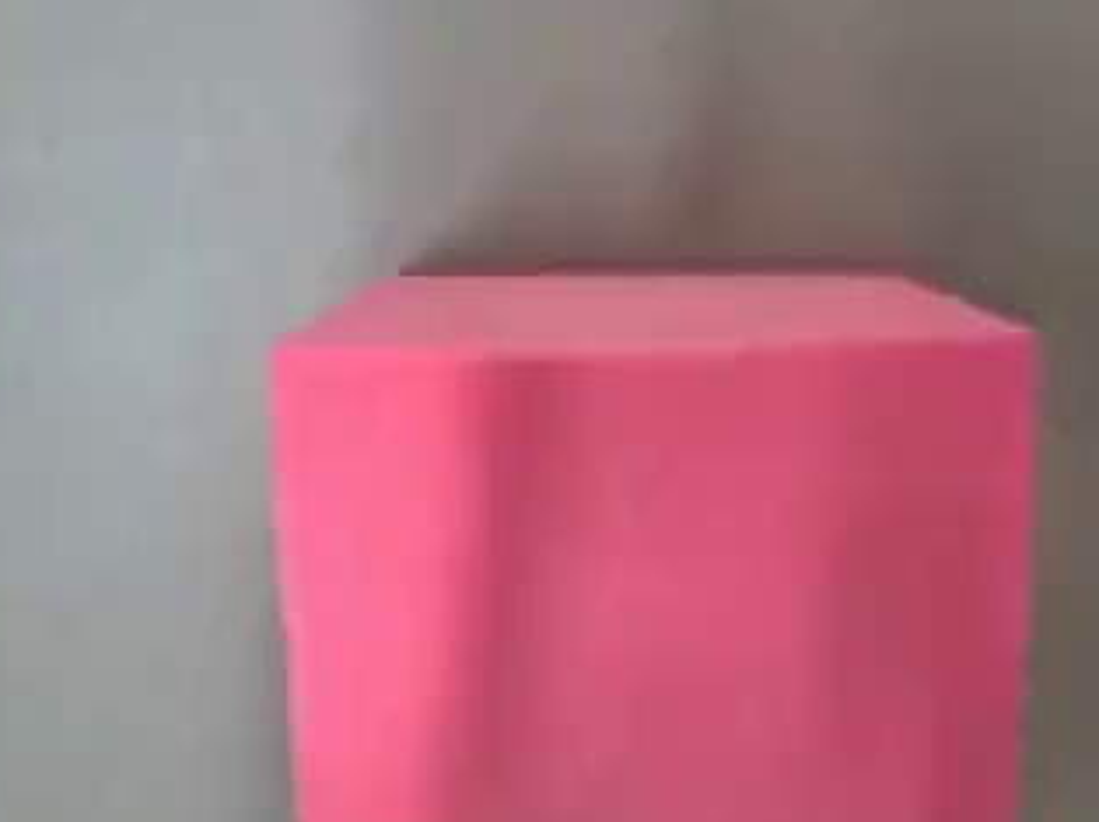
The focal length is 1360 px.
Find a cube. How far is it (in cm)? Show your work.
Position in the image: (652, 557)
Endpoints: (288, 647), (1026, 629)
Apparent size = √((1026 - 288)² + (647 - 629)²) = 738 px
Physical size ≈ 5.7 cm
Distance from the camera = focal length · physical size / apparent size = 1360 · 5.7 / 738 = 10.5 cm
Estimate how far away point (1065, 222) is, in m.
0.169
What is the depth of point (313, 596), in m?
0.102
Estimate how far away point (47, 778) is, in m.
0.169
